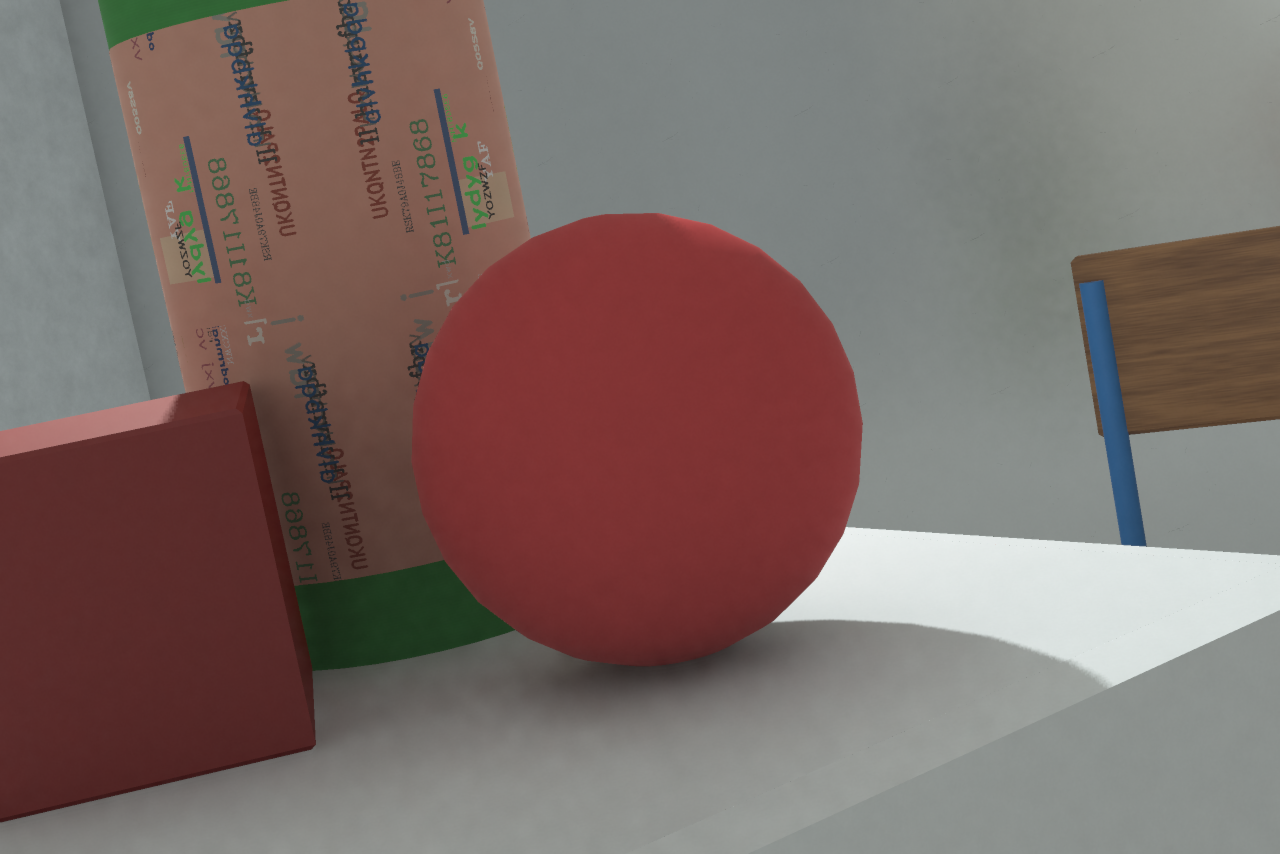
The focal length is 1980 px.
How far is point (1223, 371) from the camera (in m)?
2.208
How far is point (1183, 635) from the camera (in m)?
0.257
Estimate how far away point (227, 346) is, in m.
0.329
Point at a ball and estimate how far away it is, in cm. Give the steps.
Location: (637, 439)
Endpoints: (637, 213), (637, 665)
Span in pixels = 665 - 213 = 452 px
Physical span ~ 6.4 cm
Depth = focal length * physical span / span in pixels = 1980 * 6.4 / 452 = 28.0 cm
